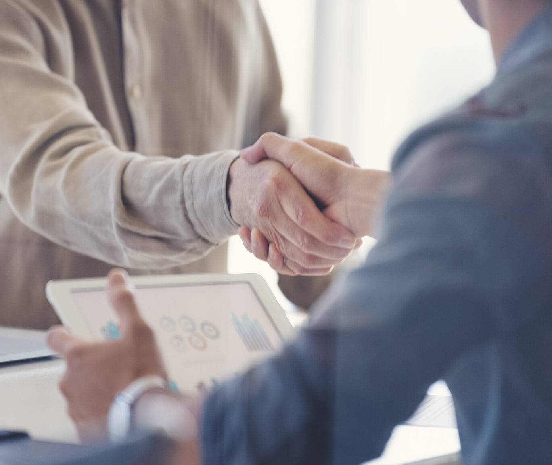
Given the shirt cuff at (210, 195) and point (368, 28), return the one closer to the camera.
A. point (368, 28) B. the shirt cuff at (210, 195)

A

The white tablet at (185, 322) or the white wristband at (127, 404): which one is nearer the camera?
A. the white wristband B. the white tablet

A

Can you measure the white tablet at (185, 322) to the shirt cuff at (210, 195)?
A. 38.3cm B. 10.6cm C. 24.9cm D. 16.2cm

A

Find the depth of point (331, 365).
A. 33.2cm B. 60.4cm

B

